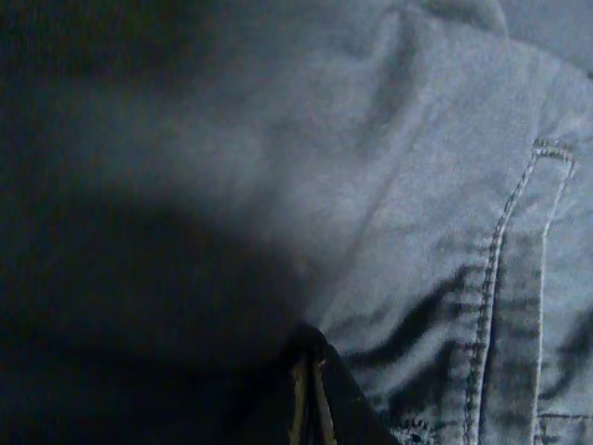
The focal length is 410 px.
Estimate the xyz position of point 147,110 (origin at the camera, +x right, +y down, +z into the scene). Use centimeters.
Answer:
(-3.5, -2.7, 9.7)

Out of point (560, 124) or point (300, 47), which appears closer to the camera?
point (300, 47)

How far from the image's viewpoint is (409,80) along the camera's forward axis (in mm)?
123

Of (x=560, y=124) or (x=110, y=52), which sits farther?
(x=560, y=124)

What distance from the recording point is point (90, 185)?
9.1 centimetres

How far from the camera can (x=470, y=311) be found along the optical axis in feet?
0.42

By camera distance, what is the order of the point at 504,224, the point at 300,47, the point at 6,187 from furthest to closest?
1. the point at 504,224
2. the point at 300,47
3. the point at 6,187

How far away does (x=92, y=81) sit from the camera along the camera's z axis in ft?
0.30

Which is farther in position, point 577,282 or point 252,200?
point 577,282

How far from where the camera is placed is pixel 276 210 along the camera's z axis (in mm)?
107

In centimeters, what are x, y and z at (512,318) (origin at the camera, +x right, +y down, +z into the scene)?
(7.3, 3.3, 13.3)

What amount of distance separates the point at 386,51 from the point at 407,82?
1.2 centimetres

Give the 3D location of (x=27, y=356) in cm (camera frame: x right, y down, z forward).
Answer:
(-5.6, 2.8, 8.4)

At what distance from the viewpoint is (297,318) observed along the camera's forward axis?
0.11 metres

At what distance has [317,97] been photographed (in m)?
0.12

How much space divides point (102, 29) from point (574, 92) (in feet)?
0.55

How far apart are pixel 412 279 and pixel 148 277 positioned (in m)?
0.08

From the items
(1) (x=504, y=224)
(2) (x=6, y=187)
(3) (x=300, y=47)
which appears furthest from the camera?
(1) (x=504, y=224)

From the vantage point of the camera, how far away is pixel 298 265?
109mm

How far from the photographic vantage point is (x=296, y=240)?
109 mm

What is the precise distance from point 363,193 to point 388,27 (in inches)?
2.10

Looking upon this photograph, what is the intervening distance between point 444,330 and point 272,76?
9.2cm
